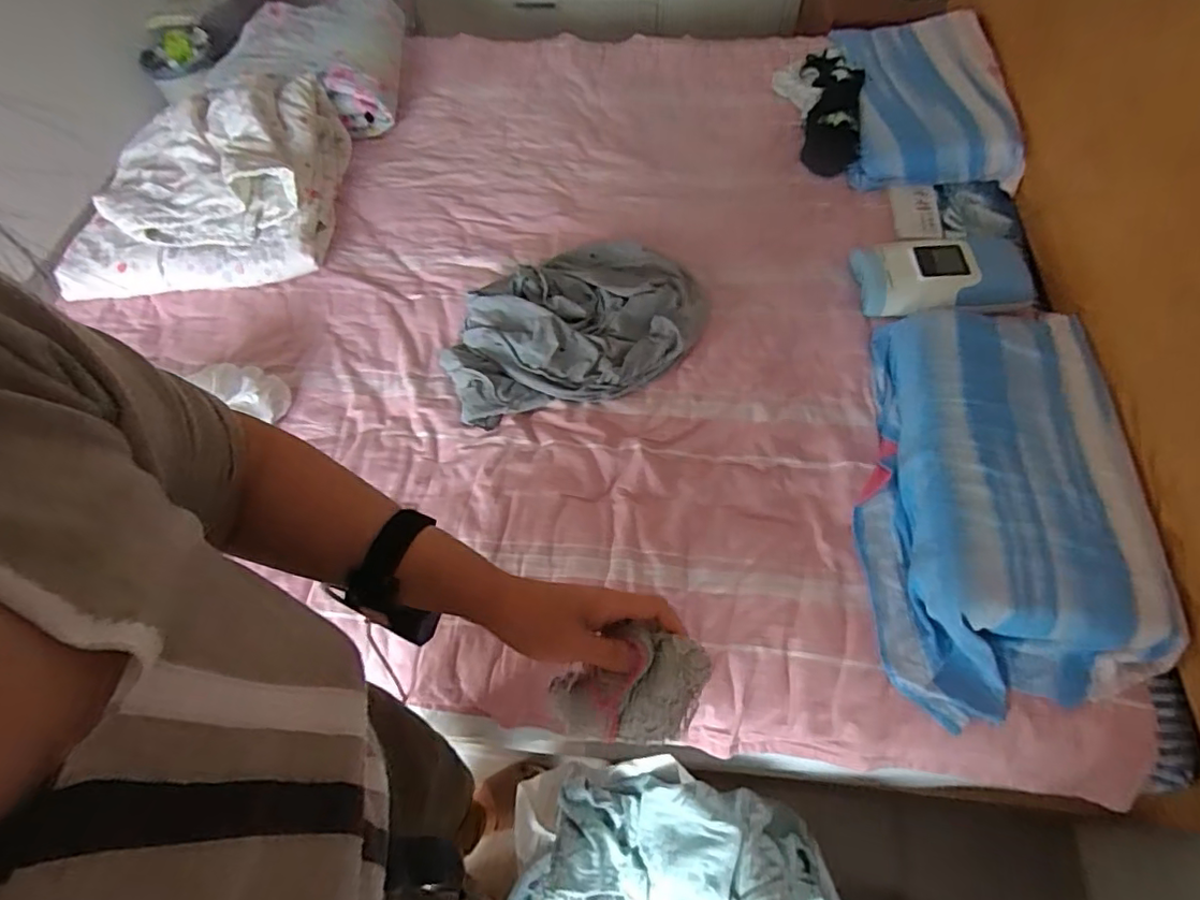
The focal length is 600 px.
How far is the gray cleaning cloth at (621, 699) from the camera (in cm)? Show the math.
Endpoints: (550, 682), (707, 682)
Real size ≈ 11.4 cm
Apparent size = 707 − 550 = 157 px
Depth = focal length × real size ÷ apparent size = 600 × 11.4 ÷ 157 = 43.6 cm
